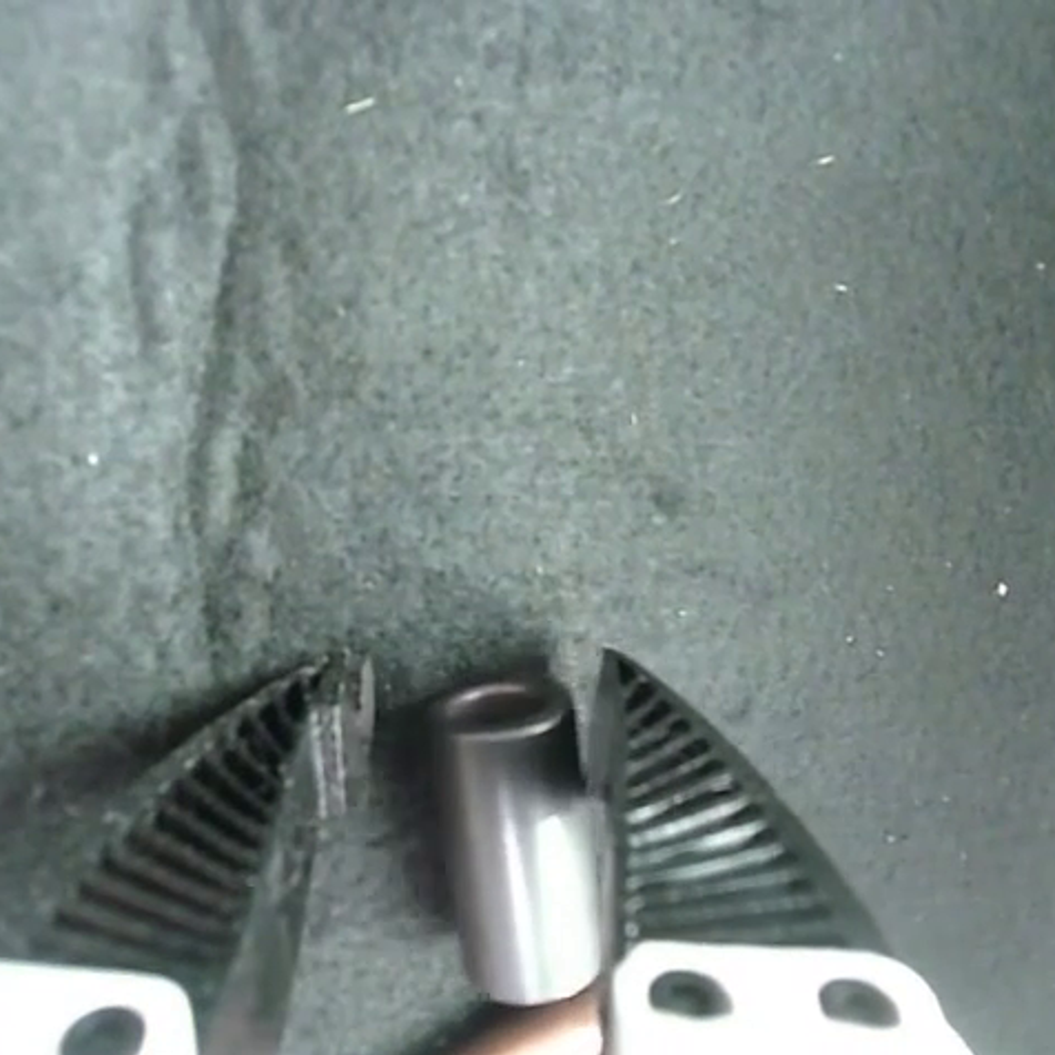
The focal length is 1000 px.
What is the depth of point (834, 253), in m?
0.158
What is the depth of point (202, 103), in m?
0.115
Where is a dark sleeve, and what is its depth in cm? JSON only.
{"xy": [506, 852], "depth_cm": 12.9}
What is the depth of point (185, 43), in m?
0.112
